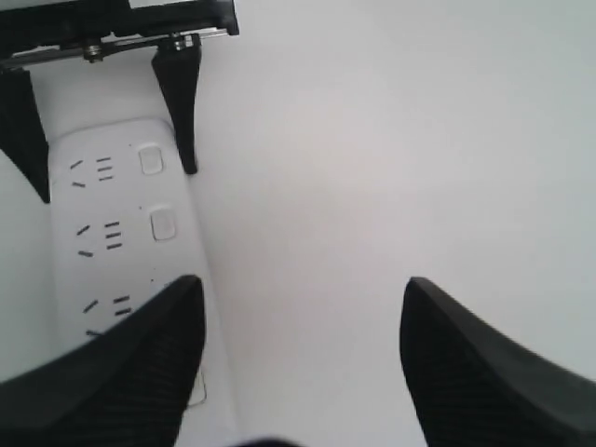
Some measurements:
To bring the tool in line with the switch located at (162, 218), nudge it left.
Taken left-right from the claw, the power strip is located 9.1 centimeters left.
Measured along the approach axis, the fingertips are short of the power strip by 12.6 centimeters.
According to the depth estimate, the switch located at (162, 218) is 24.8 centimeters from the camera.
